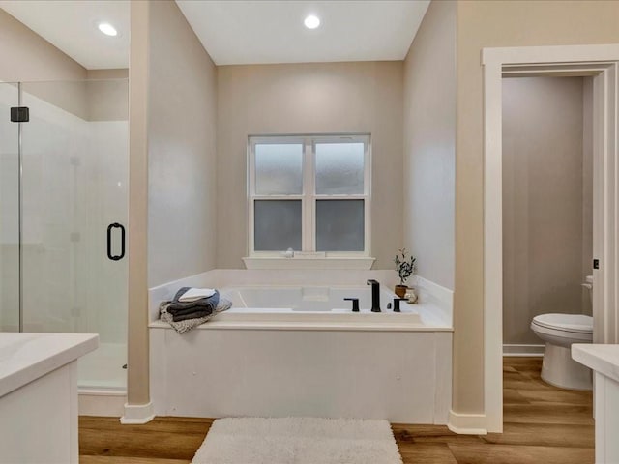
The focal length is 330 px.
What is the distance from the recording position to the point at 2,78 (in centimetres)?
239

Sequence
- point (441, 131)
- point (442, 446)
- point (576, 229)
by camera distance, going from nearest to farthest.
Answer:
point (442, 446) < point (441, 131) < point (576, 229)

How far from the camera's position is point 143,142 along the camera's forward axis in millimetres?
1976

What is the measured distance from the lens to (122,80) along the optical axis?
7.57 feet

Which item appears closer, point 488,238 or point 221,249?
point 488,238

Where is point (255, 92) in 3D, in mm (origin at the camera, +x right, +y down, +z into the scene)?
(-508, -1322, 3160)

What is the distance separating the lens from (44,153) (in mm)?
2441

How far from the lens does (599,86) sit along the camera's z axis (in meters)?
1.92

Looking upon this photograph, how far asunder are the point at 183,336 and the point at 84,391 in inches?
27.7

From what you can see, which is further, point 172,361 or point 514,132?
point 514,132

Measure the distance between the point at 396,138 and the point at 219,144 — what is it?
5.52 feet

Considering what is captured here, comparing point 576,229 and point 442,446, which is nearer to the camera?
point 442,446

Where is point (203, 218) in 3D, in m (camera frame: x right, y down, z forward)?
(-0.91, -0.11, 2.87)

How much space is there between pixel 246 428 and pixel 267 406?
17 centimetres

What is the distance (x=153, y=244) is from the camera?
2.04 metres

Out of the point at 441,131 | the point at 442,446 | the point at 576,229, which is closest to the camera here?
the point at 442,446

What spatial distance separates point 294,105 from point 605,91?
2.24 metres

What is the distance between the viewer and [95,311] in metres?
2.58

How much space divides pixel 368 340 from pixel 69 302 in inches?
90.0

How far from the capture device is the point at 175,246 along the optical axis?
2346 millimetres

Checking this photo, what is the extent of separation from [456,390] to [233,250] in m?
2.17

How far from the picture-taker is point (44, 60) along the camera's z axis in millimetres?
2682

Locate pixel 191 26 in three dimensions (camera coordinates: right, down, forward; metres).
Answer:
(-0.90, -1.57, 2.56)
